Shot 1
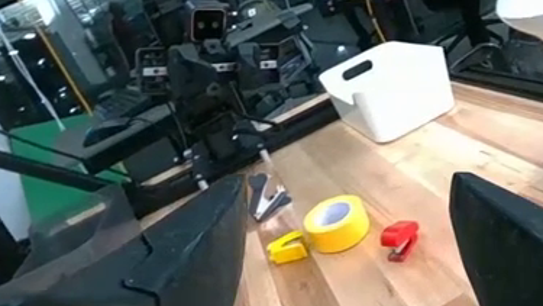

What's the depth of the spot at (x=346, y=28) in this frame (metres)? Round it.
The camera depth at the spot at (x=346, y=28) is 3.8 m.
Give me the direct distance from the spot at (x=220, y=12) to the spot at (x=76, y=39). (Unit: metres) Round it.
Straight-line distance, the spot at (x=220, y=12) to the spot at (x=76, y=39): 3.3 m.
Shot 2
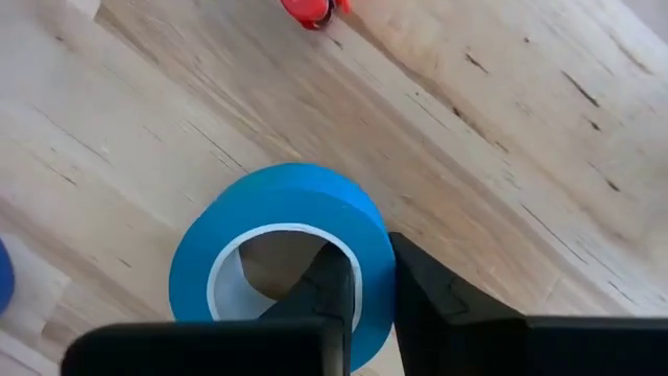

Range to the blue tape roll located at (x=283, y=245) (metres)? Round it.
Looking through the camera, the blue tape roll located at (x=283, y=245) is about 0.1 m away.
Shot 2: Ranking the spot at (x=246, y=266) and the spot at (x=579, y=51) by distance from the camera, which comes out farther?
Given the spot at (x=246, y=266) and the spot at (x=579, y=51), the farther one from the lens is the spot at (x=246, y=266).
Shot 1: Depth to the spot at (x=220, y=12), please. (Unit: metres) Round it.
Seen from the camera, the spot at (x=220, y=12) lies at a depth of 0.6 m.
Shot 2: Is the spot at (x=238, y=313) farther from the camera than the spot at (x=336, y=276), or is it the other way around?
Between the spot at (x=238, y=313) and the spot at (x=336, y=276), the greater distance from the camera belongs to the spot at (x=238, y=313).
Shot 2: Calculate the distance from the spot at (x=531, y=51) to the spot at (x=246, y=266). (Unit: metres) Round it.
The spot at (x=246, y=266) lies at a distance from the spot at (x=531, y=51) of about 0.1 m.
